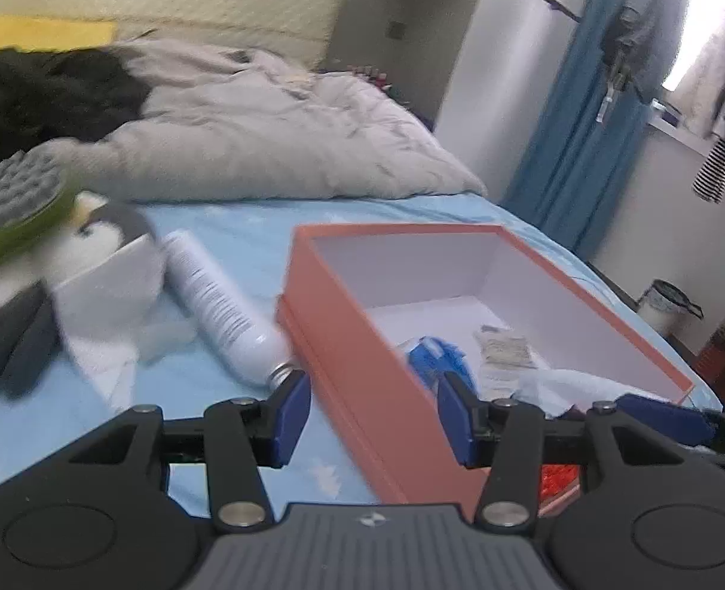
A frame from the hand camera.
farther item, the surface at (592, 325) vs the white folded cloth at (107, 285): The surface at (592, 325)
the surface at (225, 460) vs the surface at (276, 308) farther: The surface at (276, 308)
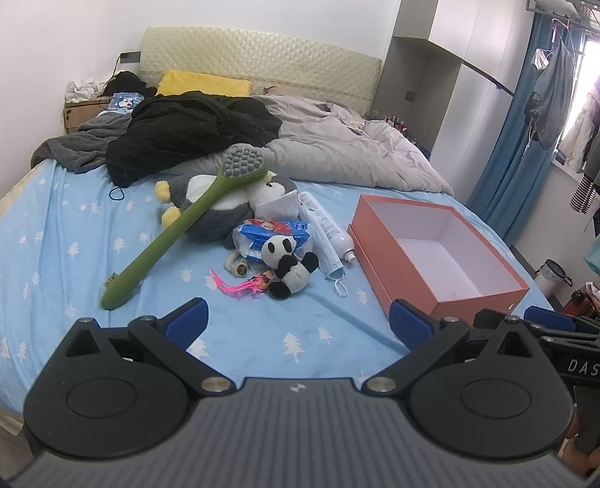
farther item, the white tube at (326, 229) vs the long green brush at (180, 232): The white tube
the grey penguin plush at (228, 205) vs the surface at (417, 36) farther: The surface at (417, 36)
